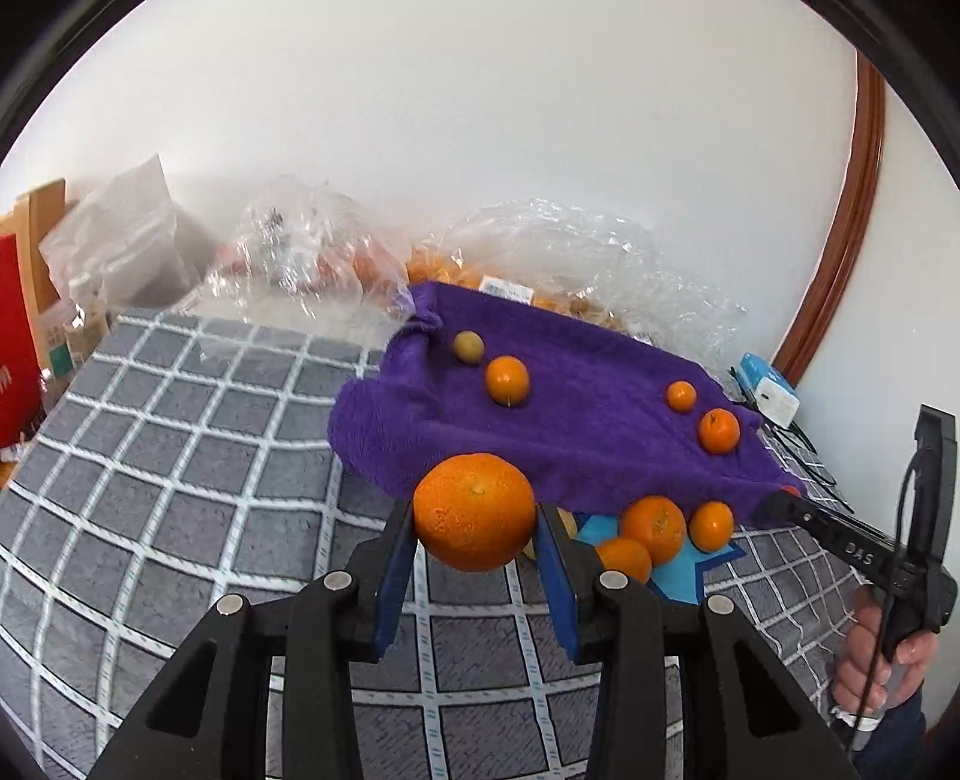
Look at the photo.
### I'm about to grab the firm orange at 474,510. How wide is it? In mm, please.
37 mm

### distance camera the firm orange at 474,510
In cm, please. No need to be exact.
10 cm

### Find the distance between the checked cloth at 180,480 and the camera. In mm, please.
134 mm

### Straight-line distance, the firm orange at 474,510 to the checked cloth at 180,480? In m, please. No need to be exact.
0.15 m

